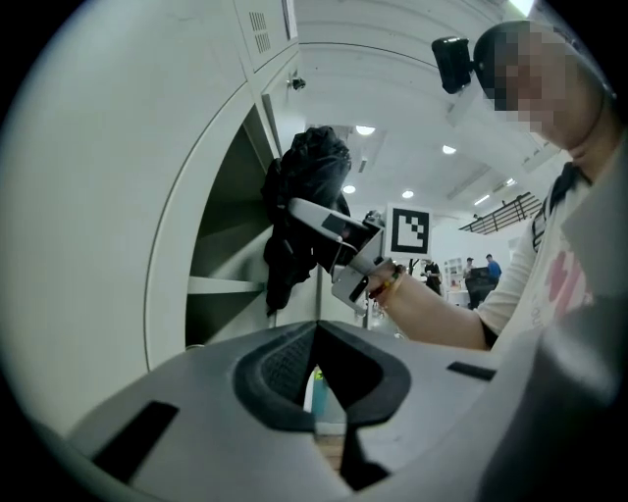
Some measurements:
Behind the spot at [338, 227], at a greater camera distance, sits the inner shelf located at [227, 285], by 30 mm.
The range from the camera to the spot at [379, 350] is 63 mm.
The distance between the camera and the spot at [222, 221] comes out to 408 mm.
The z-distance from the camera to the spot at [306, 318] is 335 mm.
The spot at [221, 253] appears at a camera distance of 383 mm.
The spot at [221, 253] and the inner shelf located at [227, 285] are 229 mm apart.
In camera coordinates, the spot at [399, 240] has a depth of 156 mm.
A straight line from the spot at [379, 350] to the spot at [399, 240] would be 129 mm long.
